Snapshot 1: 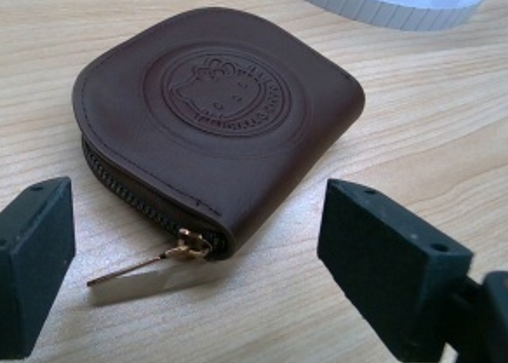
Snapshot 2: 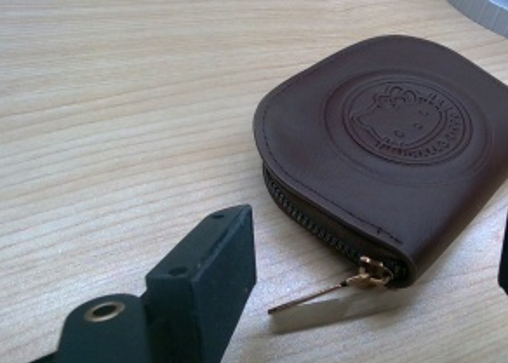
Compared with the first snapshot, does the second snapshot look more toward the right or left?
left
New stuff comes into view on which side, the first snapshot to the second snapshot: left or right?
left
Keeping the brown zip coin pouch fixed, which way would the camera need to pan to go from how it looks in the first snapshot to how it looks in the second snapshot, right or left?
left
